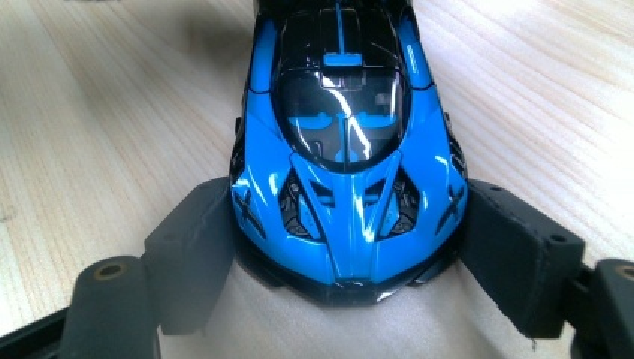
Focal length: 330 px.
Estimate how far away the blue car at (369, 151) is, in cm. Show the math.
Physical size ≈ 5.9 cm
Endpoints: (234, 151), (461, 151)
Size in pixels = 461 - 234 = 227 px
Distance from the camera = focal length * physical size / size in pixels = 330 * 5.9 / 227 = 8.6 cm
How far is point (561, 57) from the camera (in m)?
0.147
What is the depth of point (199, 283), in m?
0.067
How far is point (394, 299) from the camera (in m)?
0.095
